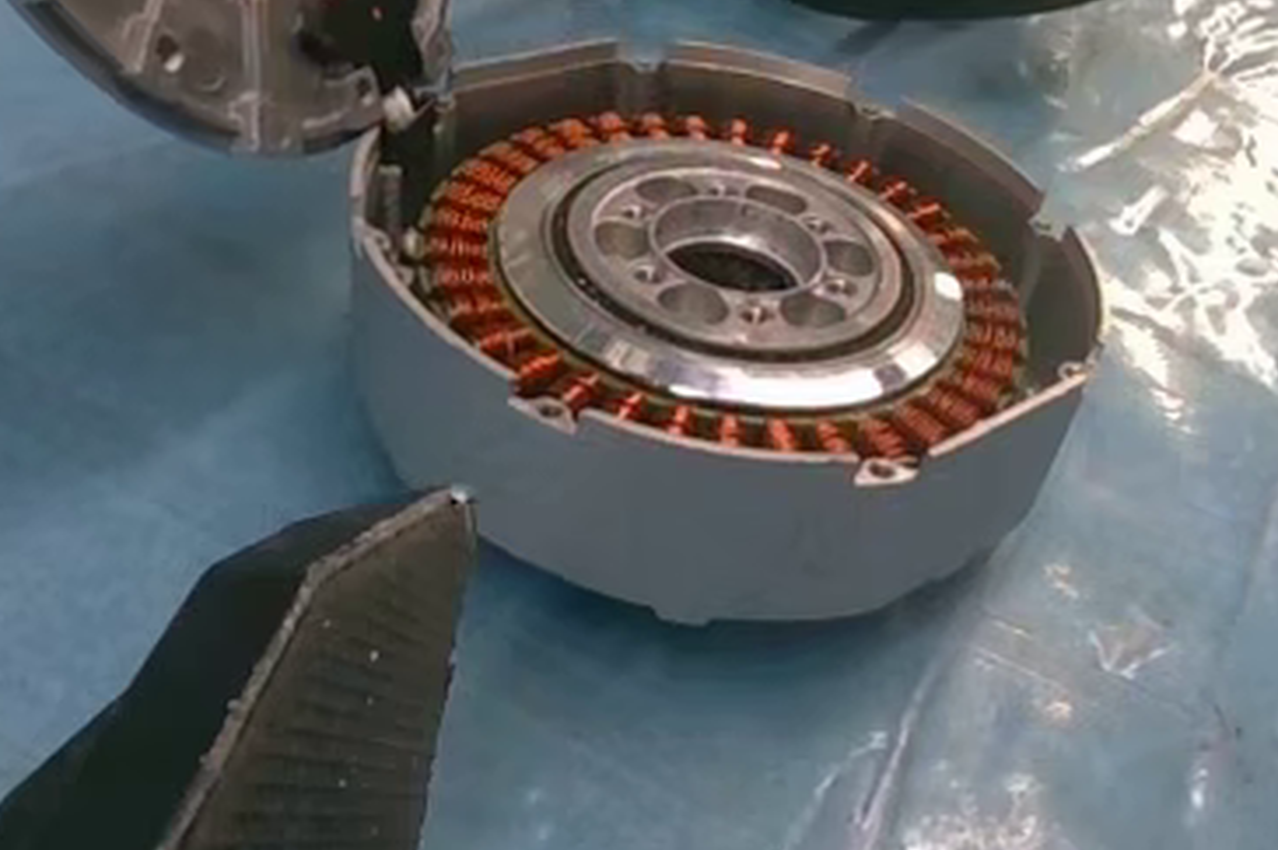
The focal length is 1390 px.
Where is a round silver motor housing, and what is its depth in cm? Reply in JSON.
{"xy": [698, 533], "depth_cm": 14.2}
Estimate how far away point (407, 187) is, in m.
0.176
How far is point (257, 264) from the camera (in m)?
0.195
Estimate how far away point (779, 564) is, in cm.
14.6
